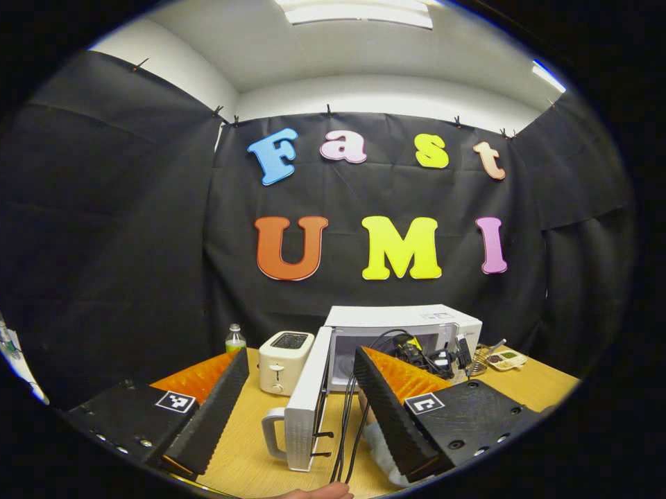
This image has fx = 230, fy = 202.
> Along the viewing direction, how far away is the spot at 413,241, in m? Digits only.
0.850
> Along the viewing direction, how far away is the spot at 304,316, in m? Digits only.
0.812
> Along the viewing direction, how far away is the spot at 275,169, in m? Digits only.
0.928
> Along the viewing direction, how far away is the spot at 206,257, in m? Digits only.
0.823
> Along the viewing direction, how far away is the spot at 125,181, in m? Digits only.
0.482
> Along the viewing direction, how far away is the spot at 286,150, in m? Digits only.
0.948
